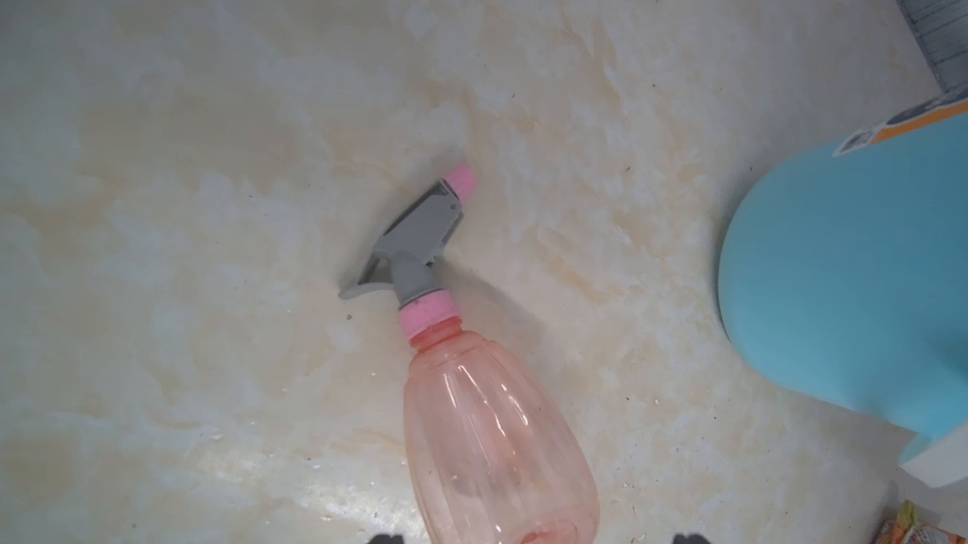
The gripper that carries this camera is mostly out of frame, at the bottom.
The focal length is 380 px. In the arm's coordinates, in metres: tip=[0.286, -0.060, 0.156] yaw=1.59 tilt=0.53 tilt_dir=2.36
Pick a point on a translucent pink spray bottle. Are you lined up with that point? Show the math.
Translucent pink spray bottle: at (504, 488)
Where the gripper would land: (458, 434)
Error right in the image ~ 0.018 m
Error up in the image ~ -0.022 m
Image right, in the arm's axes = (cos(yaw), sin(yaw)) = (cos(1.59), sin(1.59)) = (-0.019, 1.000)
Image up, in the arm's axes = (-sin(yaw), cos(yaw)) = (-1.000, -0.019)
Move = error right * image right + error up * image up = 0.018 * (-0.019, 1.000) + (-0.022) * (-1.000, -0.019) = (0.022, 0.018) m
Target = tip + move = (0.286, -0.060) + (0.022, 0.018) = (0.308, -0.042) m
Distance to move = sqrt(0.022**2 + 0.018**2) = 0.028 m
Lined up (within 0.02 m)? 0.028 >= 0.02, so no
